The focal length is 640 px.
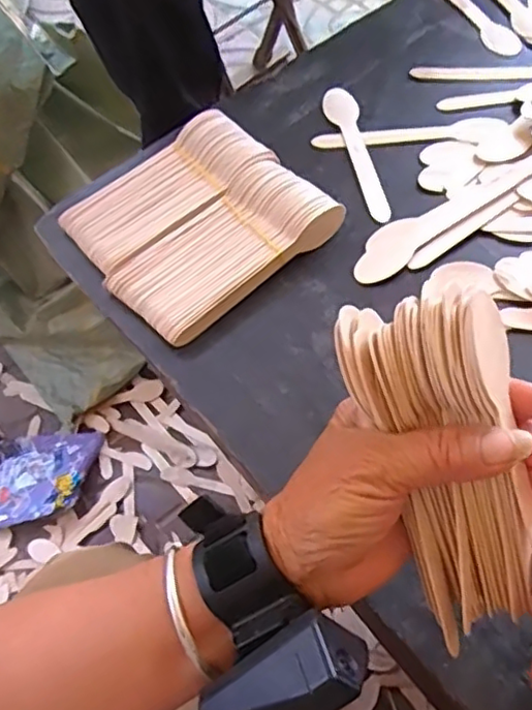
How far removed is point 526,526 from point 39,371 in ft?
2.998

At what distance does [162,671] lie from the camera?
0.922ft

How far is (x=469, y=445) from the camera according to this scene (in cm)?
24.5

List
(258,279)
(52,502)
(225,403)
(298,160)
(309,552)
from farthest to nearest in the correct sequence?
1. (52,502)
2. (298,160)
3. (258,279)
4. (225,403)
5. (309,552)

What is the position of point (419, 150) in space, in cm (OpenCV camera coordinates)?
(12.9, -16.7, 54.5)

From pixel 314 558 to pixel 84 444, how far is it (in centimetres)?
77.2

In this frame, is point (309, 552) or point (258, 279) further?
point (258, 279)

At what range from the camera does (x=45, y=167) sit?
2.994 ft

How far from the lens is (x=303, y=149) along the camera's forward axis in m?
0.569

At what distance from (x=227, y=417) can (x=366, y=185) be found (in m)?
0.227

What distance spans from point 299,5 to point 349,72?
105.8 cm

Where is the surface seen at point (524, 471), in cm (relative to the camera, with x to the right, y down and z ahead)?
(11.0, 5.0, 26.1)

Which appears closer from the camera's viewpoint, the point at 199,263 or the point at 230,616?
the point at 230,616

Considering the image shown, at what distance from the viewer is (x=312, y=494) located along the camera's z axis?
0.267 metres

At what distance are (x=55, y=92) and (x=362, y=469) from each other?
2.738 ft

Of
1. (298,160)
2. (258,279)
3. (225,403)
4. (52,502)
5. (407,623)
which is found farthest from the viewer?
(52,502)

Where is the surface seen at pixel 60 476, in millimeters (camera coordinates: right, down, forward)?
(-293, 179, 941)

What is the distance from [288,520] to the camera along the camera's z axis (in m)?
0.269

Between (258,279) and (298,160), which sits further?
(298,160)

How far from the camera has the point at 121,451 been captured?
0.966 m

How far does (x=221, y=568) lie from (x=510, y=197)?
37.0 cm

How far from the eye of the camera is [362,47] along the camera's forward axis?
63.7 cm

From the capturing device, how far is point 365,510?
252mm
